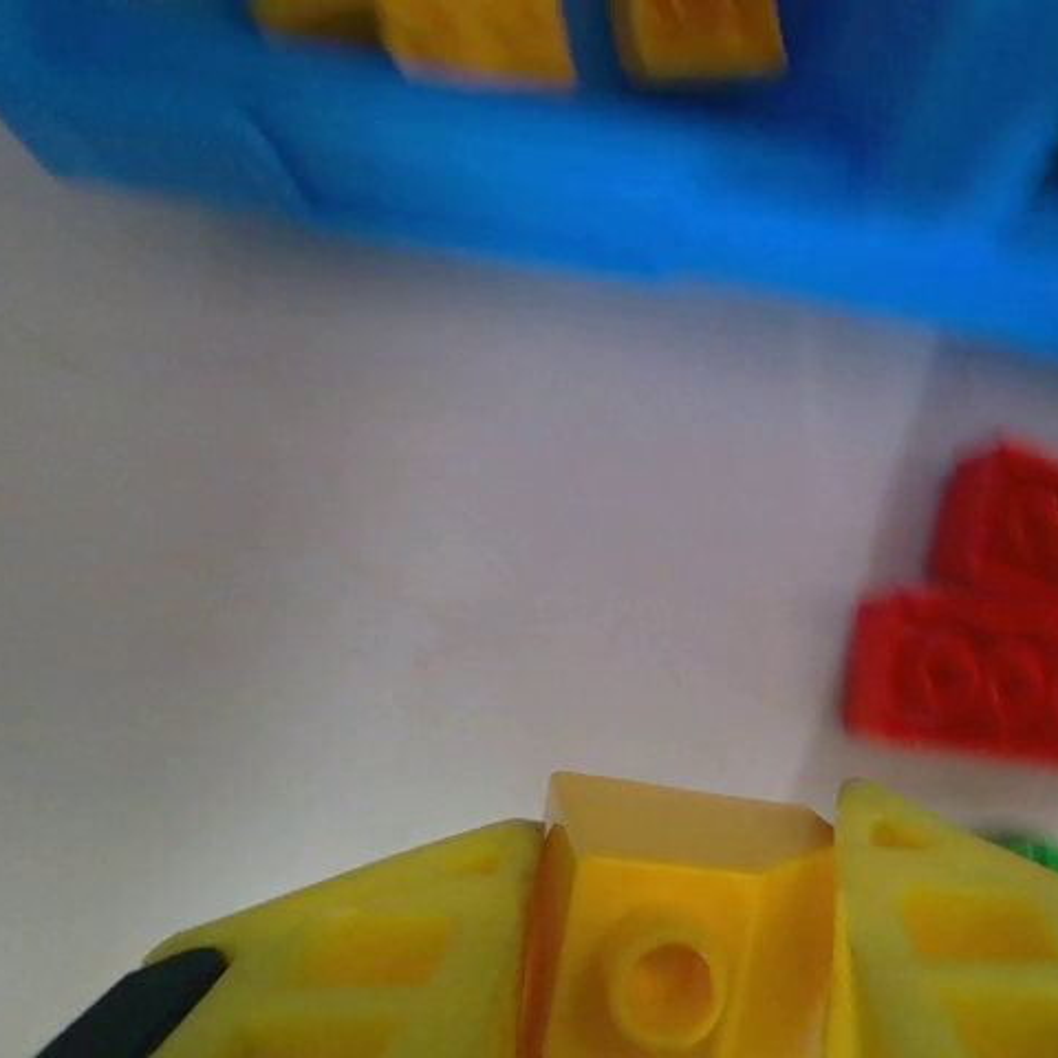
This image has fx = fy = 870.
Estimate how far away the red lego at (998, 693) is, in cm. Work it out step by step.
True size ~ 3.2 cm
Edges: (991, 751), (1011, 603)
Apparent size = sqrt((1011 - 991)**2 + (751 - 603)**2) = 149 px
Distance = focal length * true size / apparent size = 870 * 3.2 / 149 = 18.7 cm
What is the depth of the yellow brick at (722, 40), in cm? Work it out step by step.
True size ~ 3.5 cm
Edges: (618, 40), (781, 40)
Apparent size = 781 - 618 = 163 px
Distance = focal length * true size / apparent size = 870 * 3.5 / 163 = 18.7 cm
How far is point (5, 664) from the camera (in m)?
0.162
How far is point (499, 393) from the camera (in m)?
0.190
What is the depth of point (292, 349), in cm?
18.1
